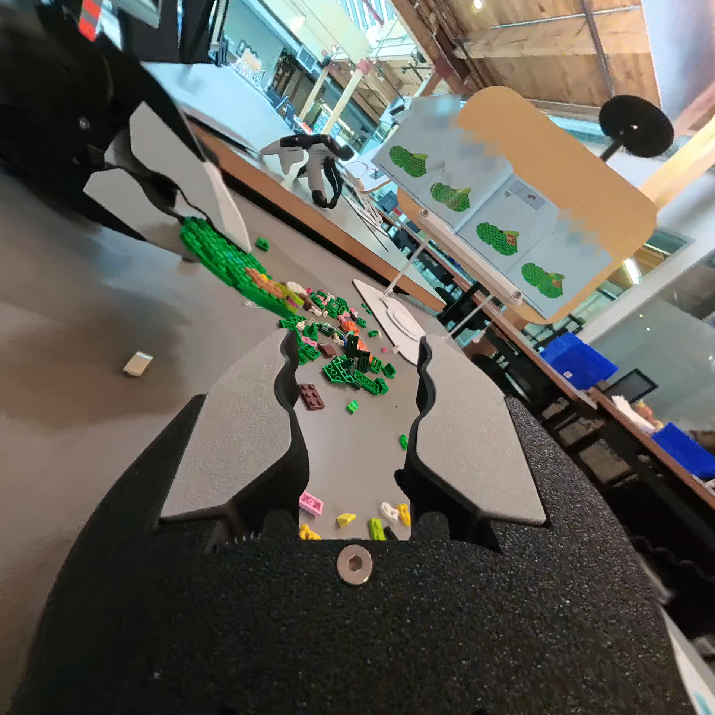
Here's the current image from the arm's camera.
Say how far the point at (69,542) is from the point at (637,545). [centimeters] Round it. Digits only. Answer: 178
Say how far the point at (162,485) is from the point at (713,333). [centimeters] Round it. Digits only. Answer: 426
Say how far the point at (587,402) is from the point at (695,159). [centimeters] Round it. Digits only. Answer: 206
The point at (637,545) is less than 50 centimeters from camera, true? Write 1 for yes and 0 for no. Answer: 0
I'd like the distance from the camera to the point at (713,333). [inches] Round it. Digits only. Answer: 108
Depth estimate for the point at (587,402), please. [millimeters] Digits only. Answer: 1571
